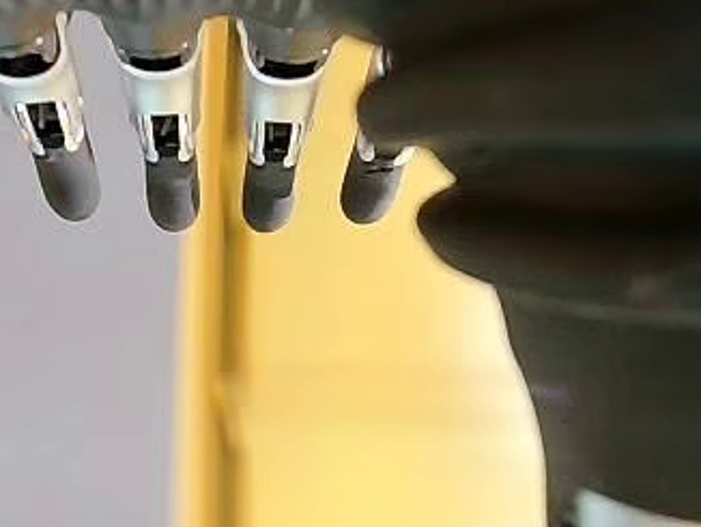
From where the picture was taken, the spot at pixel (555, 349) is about 6.7 cm away.
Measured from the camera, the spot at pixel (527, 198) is 6.5 cm away.
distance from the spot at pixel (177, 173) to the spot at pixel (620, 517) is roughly 13.3 cm
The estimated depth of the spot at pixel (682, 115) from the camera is 5.4 cm.
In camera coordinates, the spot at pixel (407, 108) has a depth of 6.8 cm.
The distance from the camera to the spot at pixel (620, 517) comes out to 6.7 cm.
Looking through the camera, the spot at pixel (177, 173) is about 16.8 cm away.
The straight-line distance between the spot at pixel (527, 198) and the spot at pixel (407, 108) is 1.5 cm.
